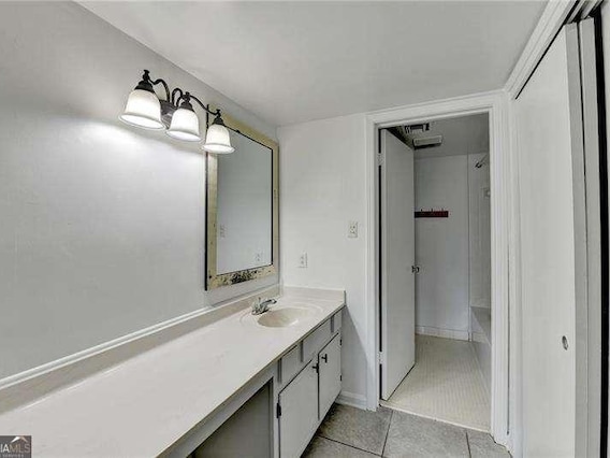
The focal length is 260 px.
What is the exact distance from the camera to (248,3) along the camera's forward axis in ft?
3.23

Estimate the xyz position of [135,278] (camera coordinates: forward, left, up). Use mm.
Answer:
(1170, 739, -218)

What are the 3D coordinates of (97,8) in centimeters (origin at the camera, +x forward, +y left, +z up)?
(101, 78, 83)

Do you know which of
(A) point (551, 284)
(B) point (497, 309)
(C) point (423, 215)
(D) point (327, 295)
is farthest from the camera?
(C) point (423, 215)

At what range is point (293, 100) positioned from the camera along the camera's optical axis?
175 centimetres

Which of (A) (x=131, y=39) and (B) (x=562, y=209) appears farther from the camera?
(A) (x=131, y=39)

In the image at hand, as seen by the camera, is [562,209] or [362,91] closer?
[562,209]

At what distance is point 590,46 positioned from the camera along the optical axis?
2.70 feet

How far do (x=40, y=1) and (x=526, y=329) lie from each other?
2.44m

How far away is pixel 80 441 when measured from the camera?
27.3 inches

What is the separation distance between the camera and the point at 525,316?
1.38 metres

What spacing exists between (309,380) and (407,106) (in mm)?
1852

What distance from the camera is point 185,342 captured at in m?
1.29

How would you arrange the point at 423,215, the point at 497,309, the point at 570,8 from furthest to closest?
the point at 423,215 → the point at 497,309 → the point at 570,8

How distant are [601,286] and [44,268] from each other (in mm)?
1791

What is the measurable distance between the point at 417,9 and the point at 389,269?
1.57 m

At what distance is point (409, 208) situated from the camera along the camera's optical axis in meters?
2.47

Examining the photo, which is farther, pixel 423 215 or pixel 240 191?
pixel 423 215

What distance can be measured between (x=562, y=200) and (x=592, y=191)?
13cm

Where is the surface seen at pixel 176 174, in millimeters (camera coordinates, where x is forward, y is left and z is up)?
(1367, 656, 279)

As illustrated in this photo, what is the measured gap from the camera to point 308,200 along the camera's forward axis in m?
2.11

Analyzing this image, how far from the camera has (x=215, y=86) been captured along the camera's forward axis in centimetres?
157

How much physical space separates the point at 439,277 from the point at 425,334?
725 mm
